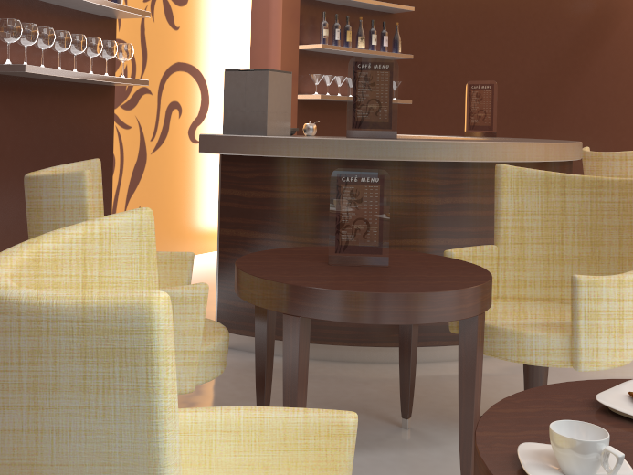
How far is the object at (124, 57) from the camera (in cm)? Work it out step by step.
Opposite edges: (123, 40), (124, 78)
Actual span ≈ 22.8 cm
Span in pixels = sqrt((124 - 123)^2 + (78 - 40)^2) = 38 px
Focal length ≈ 810 px
Depth = focal length * actual span / span in pixels = 810 * 22.8 / 38 = 486.0 cm
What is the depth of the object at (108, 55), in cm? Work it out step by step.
Opposite edges: (108, 39), (106, 75)
Actual span ≈ 21.4 cm
Span in pixels = sqrt((108 - 106)^2 + (75 - 39)^2) = 36 px
Depth = focal length * actual span / span in pixels = 810 * 21.4 / 36 = 481.5 cm
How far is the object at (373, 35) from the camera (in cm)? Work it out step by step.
Opposite edges: (373, 19), (372, 50)
Actual span ≈ 28.3 cm
Span in pixels = sqrt((373 - 372)^2 + (50 - 19)^2) = 31 px
Depth = focal length * actual span / span in pixels = 810 * 28.3 / 31 = 739.5 cm
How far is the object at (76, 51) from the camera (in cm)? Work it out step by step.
Opposite edges: (79, 33), (74, 71)
Actual span ≈ 21.5 cm
Span in pixels = sqrt((79 - 74)^2 + (71 - 33)^2) = 38 px
Depth = focal length * actual span / span in pixels = 810 * 21.5 / 38 = 458.3 cm
